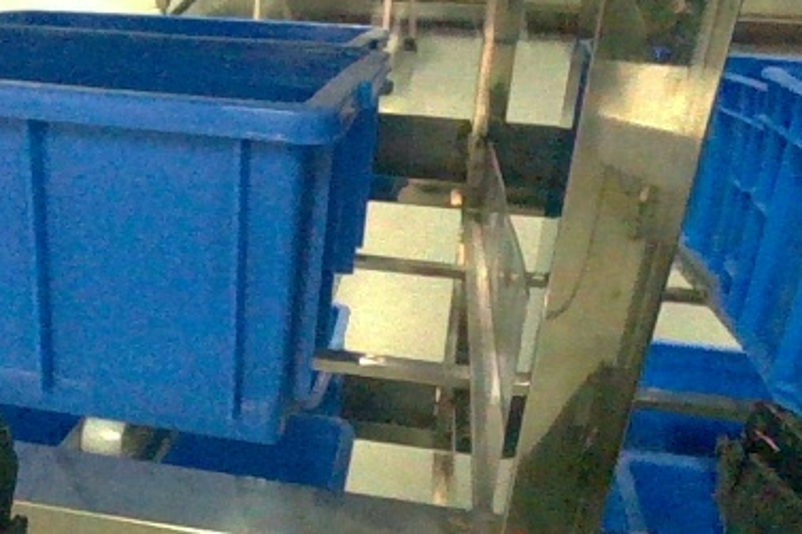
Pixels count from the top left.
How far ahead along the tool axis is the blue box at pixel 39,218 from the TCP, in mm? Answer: 288 millimeters in the pointing direction.
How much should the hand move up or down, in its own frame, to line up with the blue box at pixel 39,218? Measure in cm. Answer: It's 12.4 centimeters down in the gripper's frame.
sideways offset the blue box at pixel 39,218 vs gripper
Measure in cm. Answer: Probably 13.4 centimeters left.
